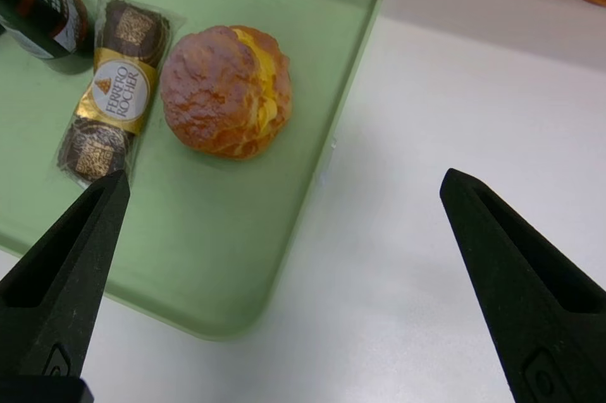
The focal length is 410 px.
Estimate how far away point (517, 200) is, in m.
0.24
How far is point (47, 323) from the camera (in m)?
0.07
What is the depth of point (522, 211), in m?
0.23
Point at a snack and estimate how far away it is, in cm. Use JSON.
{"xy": [226, 89], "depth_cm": 20.7}
